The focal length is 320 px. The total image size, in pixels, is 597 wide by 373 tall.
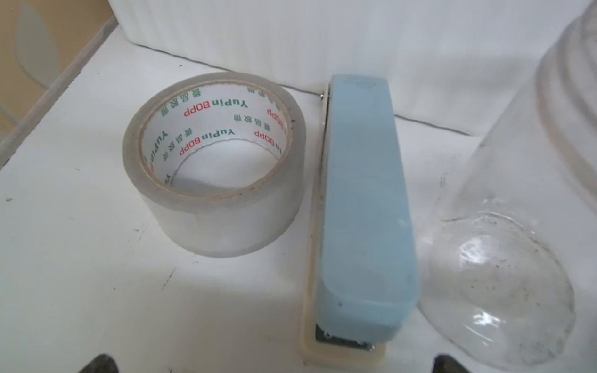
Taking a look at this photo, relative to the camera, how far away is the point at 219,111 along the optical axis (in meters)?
0.199

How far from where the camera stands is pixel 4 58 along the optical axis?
264 mm

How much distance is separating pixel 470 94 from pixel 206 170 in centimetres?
17.3

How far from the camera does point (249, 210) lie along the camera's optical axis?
0.148 metres

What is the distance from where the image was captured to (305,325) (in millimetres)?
156

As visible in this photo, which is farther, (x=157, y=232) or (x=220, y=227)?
(x=157, y=232)

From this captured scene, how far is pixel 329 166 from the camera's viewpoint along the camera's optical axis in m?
0.142

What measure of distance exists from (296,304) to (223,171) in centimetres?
9.1

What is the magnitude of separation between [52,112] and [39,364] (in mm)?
175

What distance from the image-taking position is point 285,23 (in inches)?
8.24

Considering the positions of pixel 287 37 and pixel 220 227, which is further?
pixel 287 37

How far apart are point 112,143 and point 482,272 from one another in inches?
9.61

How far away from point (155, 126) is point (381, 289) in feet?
0.475

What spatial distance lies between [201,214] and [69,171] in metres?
0.127

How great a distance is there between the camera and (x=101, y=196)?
192 mm

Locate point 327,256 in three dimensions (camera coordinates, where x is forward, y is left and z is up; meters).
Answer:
(0.115, -0.010, -0.024)

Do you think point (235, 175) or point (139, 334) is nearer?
point (139, 334)

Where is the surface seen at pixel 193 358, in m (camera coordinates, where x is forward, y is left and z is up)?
(0.148, 0.051, -0.078)

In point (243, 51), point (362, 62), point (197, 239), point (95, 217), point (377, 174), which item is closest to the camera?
point (377, 174)

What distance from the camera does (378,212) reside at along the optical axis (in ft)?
0.419

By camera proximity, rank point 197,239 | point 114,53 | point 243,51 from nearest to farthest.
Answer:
point 197,239
point 243,51
point 114,53

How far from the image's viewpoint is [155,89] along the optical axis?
0.802 feet

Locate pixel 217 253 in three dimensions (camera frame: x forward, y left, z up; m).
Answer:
(0.171, 0.045, -0.035)
